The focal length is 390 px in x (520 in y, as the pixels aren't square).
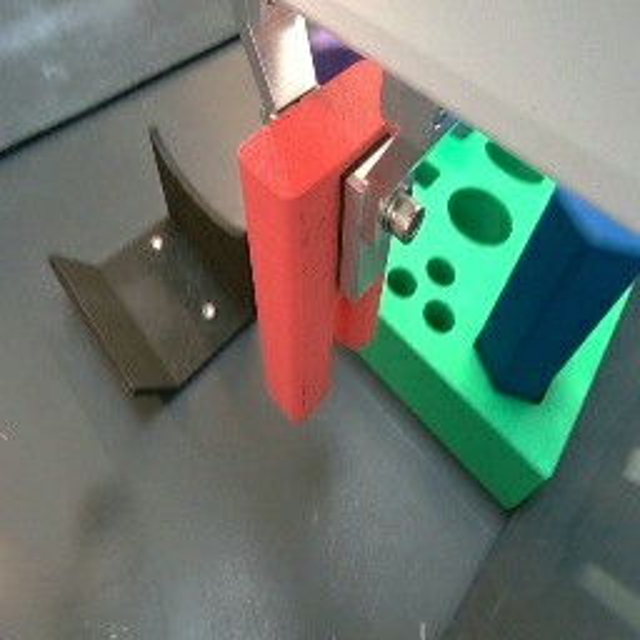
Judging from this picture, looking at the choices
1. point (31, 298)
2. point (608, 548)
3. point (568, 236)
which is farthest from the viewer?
point (31, 298)

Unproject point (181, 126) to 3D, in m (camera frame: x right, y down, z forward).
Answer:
(-0.146, -0.161, 0.430)

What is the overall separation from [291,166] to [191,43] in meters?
0.46

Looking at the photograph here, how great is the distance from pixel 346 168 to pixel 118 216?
1.034 feet

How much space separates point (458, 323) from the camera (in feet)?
0.87

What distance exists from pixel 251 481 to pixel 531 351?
0.18 metres

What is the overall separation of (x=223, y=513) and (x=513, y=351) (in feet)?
0.64

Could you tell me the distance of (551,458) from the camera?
226 mm

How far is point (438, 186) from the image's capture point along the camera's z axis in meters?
0.33

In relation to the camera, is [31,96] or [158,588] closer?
[158,588]

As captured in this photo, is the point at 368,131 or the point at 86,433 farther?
the point at 86,433

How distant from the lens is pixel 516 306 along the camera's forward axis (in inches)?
8.44

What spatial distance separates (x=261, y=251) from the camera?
13.0 cm

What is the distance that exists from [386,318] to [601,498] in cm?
14.8

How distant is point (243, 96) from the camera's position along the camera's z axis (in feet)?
1.51

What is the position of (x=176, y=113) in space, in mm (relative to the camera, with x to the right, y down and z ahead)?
(-155, -176, 440)

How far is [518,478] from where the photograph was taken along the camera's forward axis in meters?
0.24

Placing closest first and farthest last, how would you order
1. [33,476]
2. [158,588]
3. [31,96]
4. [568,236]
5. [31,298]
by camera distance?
[568,236]
[158,588]
[33,476]
[31,298]
[31,96]

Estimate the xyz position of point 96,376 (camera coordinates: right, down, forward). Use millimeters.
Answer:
(-162, 32, 291)

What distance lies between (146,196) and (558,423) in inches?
14.58

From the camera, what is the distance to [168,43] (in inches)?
18.48

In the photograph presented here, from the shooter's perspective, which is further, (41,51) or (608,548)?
(41,51)

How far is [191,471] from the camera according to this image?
0.26 meters
